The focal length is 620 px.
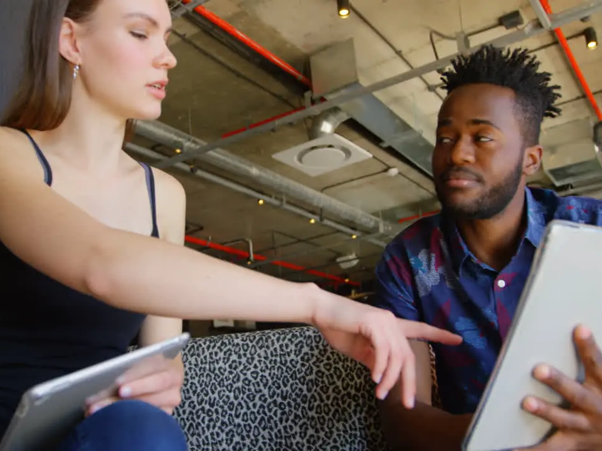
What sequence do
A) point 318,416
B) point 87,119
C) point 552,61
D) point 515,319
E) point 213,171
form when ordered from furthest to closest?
point 213,171
point 552,61
point 318,416
point 87,119
point 515,319

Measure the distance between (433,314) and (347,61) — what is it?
142 inches

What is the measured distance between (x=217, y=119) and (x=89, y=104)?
15.7 ft

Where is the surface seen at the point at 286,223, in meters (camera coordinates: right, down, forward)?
(-0.20, -0.03, 9.00)

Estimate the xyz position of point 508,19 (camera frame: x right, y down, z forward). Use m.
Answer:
(1.51, -1.50, 4.58)

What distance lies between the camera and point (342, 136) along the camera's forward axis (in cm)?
570

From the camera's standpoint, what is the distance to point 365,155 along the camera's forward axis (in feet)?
18.1

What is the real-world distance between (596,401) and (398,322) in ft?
1.18

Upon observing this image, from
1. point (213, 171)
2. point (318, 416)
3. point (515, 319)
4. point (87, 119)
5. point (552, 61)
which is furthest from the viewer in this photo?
point (213, 171)

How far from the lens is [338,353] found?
153 centimetres

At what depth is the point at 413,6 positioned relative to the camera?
4.38 metres

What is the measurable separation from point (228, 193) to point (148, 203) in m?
6.34

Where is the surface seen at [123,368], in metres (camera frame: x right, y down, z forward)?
(-0.20, 0.16, 0.71)

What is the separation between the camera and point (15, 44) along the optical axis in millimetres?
1463

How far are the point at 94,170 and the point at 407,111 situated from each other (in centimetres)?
511

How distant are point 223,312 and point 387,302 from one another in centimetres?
88

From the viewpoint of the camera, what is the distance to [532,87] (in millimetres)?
1653

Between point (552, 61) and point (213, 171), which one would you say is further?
point (213, 171)

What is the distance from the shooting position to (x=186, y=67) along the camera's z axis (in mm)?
4845

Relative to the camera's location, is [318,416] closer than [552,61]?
Yes

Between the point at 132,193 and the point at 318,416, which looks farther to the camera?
the point at 318,416

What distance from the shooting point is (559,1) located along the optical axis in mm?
4395

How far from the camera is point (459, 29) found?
470 cm
